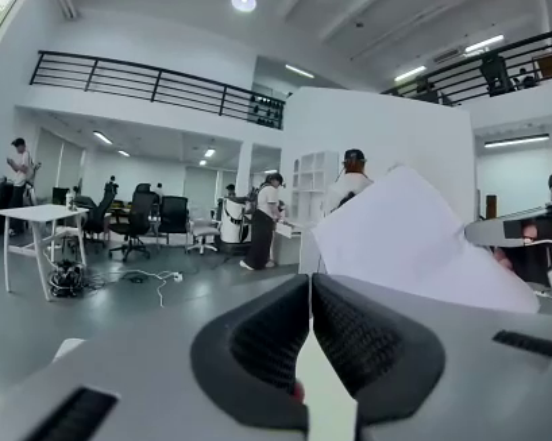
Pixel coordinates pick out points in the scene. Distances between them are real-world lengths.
**Question:** Judging from the image, how far is pixel (172, 26) from pixel (312, 154)? A rough figure will do.
**Answer:** 5.2 m

**Question:** At what distance from the camera does pixel (172, 26) appear? A rough figure will do.
**Answer:** 3.7 m

**Question:** I'd like the distance from the camera to pixel (329, 7). A rough figure will do.
**Answer:** 4.0 m

**Question:** Find the distance between pixel (207, 255) and pixel (386, 96). A rough figure will do.
**Answer:** 4.1 m

**Question:** How far off is pixel (207, 255) from whoever took this picture? A rough figure will do.
**Answer:** 4.0 m

